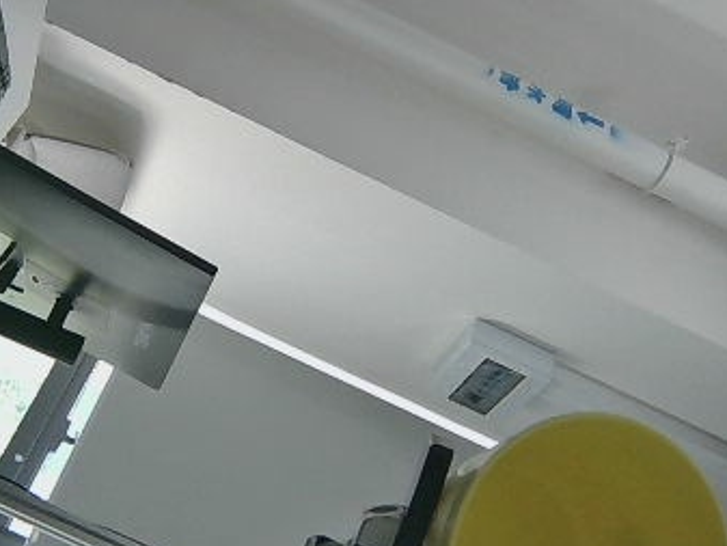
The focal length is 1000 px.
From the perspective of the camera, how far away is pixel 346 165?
2446 mm

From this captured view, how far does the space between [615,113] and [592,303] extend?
686 mm

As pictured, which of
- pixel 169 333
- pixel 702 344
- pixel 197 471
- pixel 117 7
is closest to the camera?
pixel 169 333

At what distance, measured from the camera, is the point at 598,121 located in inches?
103.15

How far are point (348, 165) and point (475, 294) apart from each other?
508 mm

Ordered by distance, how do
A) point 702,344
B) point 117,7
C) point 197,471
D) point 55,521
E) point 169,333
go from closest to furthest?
point 169,333 < point 55,521 < point 117,7 < point 702,344 < point 197,471

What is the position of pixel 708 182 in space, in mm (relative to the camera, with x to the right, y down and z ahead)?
(875, -232, 2667)

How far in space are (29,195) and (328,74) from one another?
5.163 feet

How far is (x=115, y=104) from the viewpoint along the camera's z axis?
2480 millimetres

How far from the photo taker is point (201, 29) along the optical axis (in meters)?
2.488

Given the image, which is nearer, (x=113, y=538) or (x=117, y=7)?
(x=113, y=538)

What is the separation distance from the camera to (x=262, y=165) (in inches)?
98.90

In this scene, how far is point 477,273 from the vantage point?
8.555 ft

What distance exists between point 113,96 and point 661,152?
4.572ft

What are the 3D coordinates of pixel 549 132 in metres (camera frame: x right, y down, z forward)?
(0.470, -0.359, 2.623)

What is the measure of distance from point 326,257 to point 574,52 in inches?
35.85

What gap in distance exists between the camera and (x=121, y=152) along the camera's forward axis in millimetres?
2598

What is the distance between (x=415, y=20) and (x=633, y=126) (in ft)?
2.293

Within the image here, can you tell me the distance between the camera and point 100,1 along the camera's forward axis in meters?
2.431

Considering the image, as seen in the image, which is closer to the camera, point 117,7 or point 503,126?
point 117,7

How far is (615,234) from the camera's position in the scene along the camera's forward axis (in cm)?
263.1

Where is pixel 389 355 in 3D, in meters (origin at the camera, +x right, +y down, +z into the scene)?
(0.073, 0.239, 2.948)
